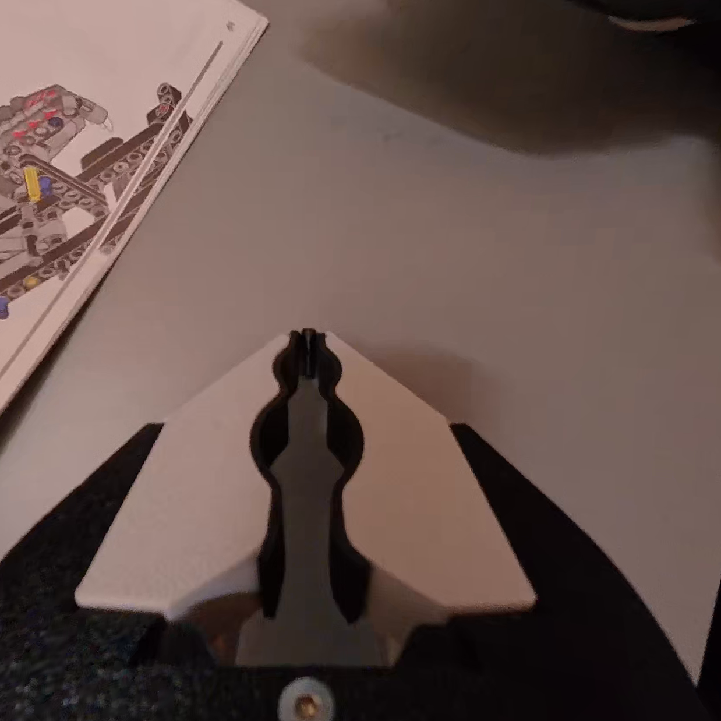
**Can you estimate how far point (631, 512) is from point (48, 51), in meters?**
0.251 meters

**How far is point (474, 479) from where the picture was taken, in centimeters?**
8.6 centimeters

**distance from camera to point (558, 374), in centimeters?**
17.8 centimeters

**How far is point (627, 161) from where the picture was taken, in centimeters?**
19.9 centimeters

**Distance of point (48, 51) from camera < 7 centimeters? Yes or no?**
no

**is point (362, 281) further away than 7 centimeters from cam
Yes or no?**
yes

